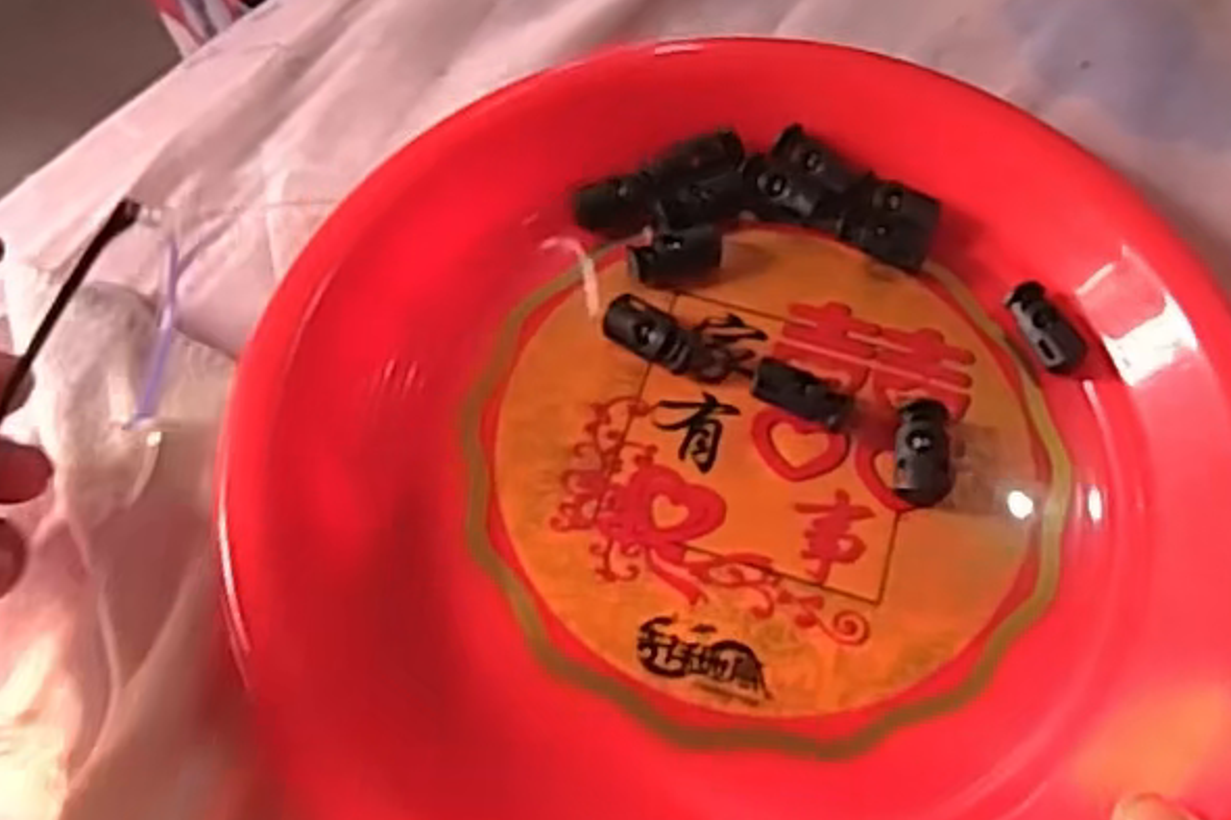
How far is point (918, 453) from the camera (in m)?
0.322
